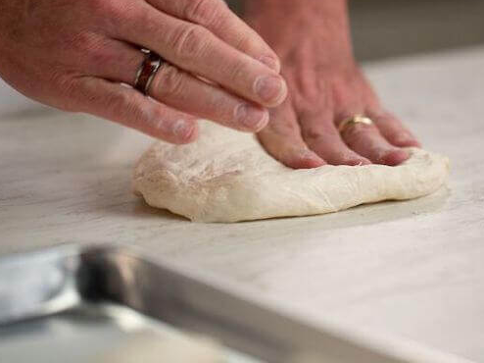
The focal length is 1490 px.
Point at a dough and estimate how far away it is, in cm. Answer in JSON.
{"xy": [266, 180], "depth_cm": 80.4}
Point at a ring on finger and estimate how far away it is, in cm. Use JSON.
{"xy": [147, 71], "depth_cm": 80.6}
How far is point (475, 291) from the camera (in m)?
0.69
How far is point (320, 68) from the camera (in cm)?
99.1
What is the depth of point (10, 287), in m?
0.73
